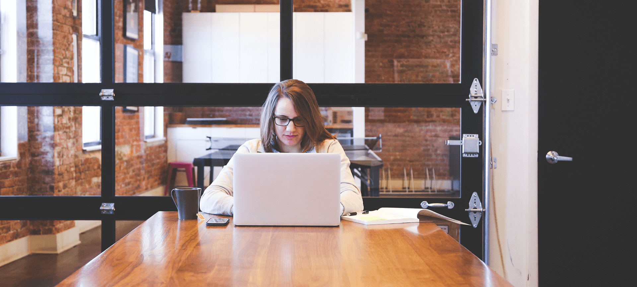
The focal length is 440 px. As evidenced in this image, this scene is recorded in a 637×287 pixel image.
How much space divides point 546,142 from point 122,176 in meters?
2.41

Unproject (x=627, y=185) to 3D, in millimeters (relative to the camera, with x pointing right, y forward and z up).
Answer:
(1530, 2170, -207)

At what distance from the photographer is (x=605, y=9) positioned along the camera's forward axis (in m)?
2.24

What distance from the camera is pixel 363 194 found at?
2605mm

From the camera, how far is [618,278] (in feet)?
7.27

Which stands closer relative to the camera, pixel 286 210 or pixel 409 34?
pixel 286 210

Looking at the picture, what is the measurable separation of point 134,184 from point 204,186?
0.40 metres

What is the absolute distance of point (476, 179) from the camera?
2.51 meters

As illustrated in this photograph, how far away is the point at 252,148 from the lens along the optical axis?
2062mm

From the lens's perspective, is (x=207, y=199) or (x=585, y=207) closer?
(x=207, y=199)

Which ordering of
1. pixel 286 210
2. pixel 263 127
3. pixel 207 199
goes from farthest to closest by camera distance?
1. pixel 263 127
2. pixel 207 199
3. pixel 286 210

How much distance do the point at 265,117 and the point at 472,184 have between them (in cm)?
127

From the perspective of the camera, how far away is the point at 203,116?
2.56m

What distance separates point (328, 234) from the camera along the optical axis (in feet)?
4.25

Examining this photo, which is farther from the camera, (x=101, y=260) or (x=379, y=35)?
(x=379, y=35)

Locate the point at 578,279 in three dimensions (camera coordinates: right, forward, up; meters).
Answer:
(1.39, 2.35, -0.73)

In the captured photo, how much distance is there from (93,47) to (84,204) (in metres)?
0.92

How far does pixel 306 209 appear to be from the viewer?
1376 mm

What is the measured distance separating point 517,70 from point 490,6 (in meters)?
0.39

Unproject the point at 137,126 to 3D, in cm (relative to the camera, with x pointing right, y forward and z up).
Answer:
(-104, 253, 10)

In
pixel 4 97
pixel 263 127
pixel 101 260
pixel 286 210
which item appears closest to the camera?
pixel 101 260

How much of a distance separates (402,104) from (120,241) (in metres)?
1.73

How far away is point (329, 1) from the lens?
8.78 feet
